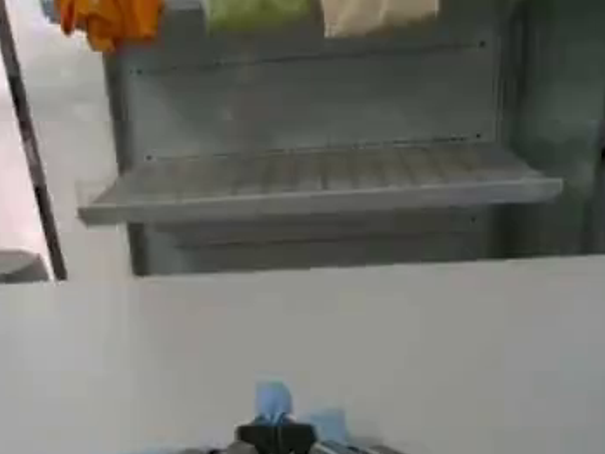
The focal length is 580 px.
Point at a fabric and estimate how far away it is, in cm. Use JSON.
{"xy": [110, 9], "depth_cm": 94.8}
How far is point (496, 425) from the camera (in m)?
0.326
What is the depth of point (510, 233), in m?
1.371
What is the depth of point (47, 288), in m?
0.578
